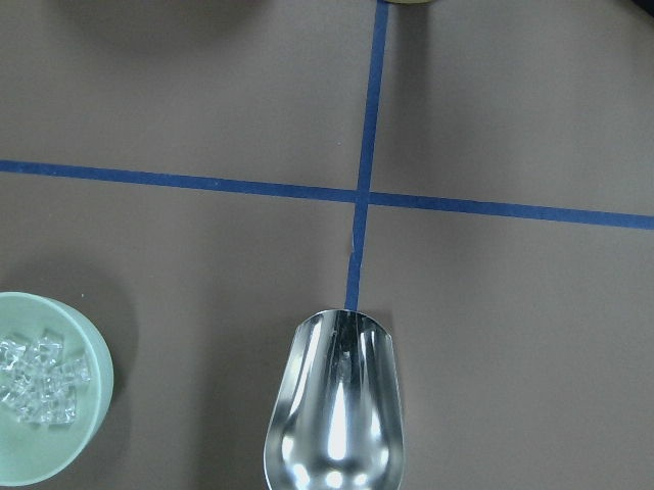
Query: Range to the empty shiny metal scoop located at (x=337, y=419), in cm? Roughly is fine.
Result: 34 centimeters
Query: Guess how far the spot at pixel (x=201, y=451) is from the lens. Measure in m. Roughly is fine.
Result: 0.38 meters
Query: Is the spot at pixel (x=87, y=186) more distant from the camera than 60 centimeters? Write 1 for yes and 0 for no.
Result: 0
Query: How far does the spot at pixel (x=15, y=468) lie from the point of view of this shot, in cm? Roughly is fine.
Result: 36 centimeters
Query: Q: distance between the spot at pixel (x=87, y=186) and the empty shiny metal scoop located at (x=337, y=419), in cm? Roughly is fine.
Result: 28 centimeters
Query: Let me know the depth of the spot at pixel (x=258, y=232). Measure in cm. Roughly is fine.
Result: 38 centimeters
